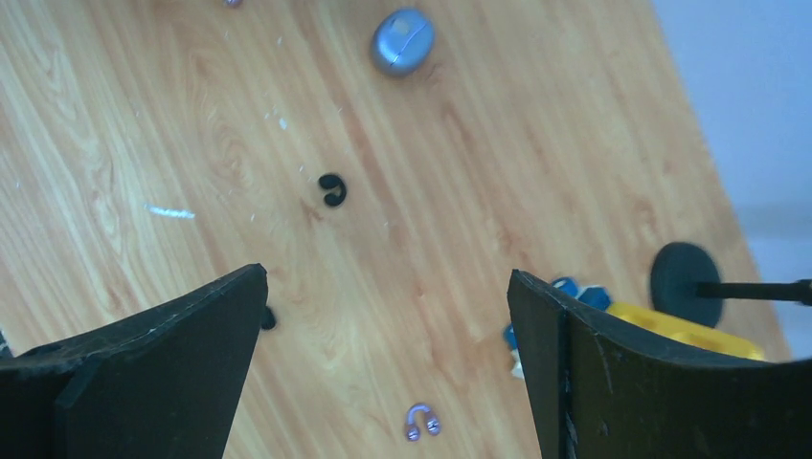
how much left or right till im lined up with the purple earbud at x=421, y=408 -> For the purple earbud at x=421, y=408: 22 mm right.
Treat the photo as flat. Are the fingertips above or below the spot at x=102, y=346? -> In the photo, the fingertips are above the spot at x=102, y=346.
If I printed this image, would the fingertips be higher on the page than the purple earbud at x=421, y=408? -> Yes.
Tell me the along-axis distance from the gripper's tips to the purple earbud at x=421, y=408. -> It's 18 mm.
